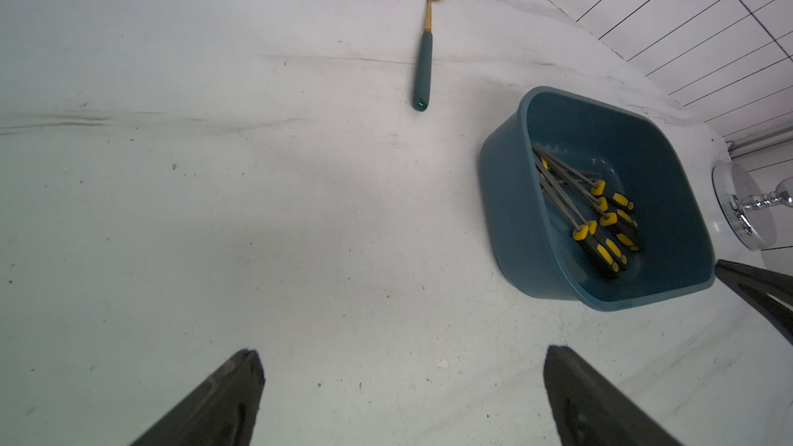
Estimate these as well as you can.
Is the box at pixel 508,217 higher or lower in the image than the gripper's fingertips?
higher
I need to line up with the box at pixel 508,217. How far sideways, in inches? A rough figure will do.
3 right
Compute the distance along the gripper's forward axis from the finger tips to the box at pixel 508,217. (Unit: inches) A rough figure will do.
5
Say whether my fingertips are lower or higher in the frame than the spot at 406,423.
higher
